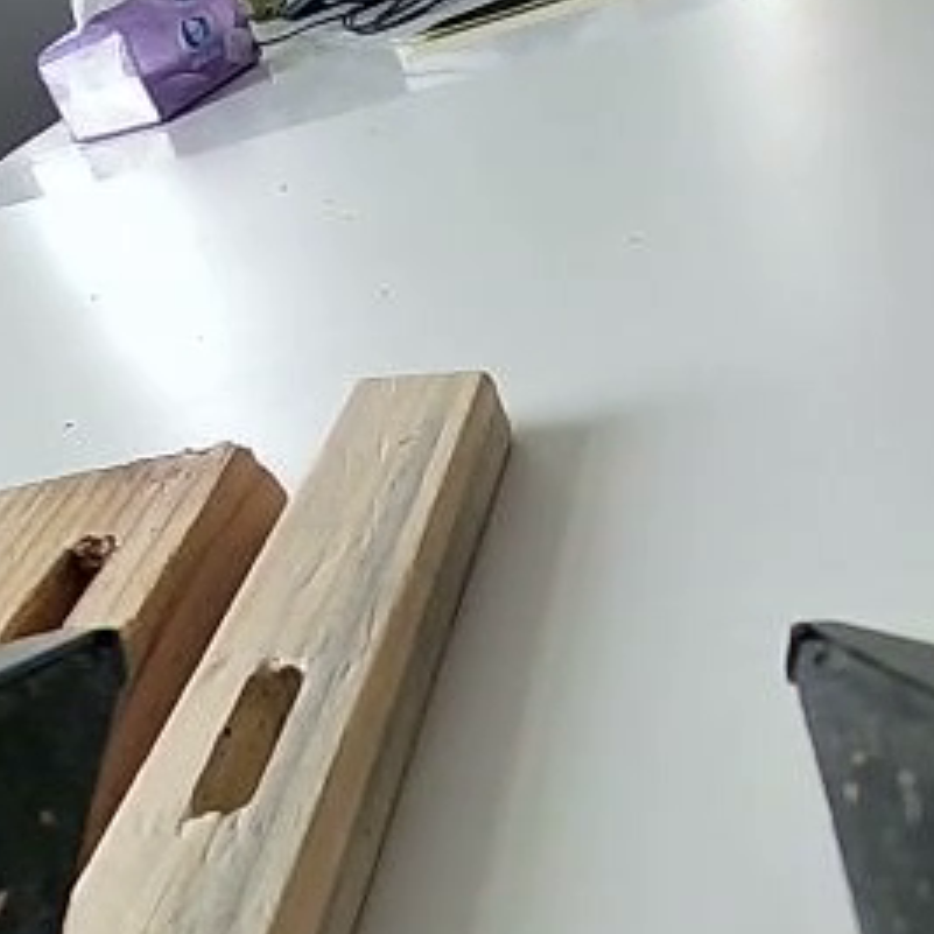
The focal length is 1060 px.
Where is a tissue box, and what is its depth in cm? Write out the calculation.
Pixel: (134, 68)
Opposite edges: (61, 106), (238, 8)
Span in pixels = √((238 - 61)² + (106 - 8)²) = 202 px
Real span ≈ 13.9 cm
Distance from the camera = focal length · real span / span in pixels = 1060 · 13.9 / 202 = 72.9 cm
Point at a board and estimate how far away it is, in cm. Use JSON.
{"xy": [211, 918], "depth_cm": 13.8}
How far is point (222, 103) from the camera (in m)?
0.69
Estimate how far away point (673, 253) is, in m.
0.29
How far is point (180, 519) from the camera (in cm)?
21.3
